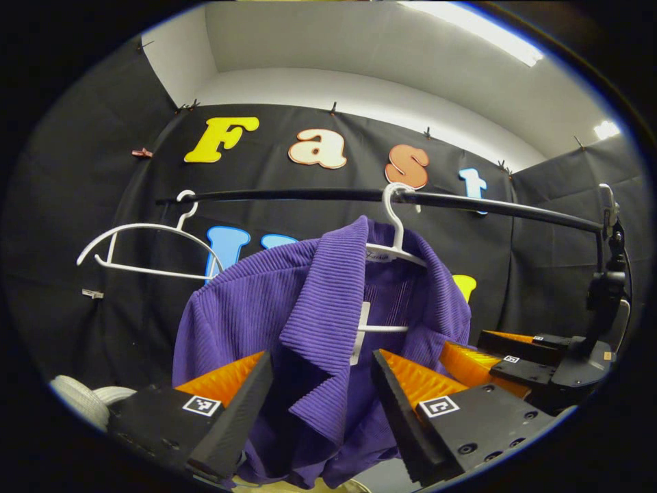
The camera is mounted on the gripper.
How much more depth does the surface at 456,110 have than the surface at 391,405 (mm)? 1255
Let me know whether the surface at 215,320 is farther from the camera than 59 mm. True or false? True.
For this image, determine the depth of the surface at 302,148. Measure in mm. 780
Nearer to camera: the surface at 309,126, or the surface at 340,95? surface at 309,126
